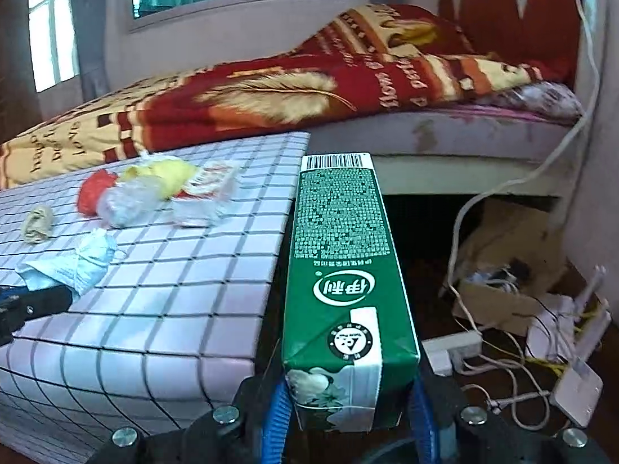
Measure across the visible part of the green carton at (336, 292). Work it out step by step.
Physical span ≈ 3.6 cm
Opposite edges: (286, 295), (404, 290)
Span in the image = √((404 - 286)² + (295 - 290)²) = 118 px
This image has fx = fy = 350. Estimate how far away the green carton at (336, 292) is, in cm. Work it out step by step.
Distance from the camera = focal length × physical span / span in the image = 350 × 3.6 / 118 = 10.7 cm
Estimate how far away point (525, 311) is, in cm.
72.9
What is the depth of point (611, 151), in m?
0.644
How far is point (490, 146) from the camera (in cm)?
72.5
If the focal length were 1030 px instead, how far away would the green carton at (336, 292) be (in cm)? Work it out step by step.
Distance from the camera = focal length × physical span / span in the image = 1030 × 3.6 / 118 = 31.4 cm
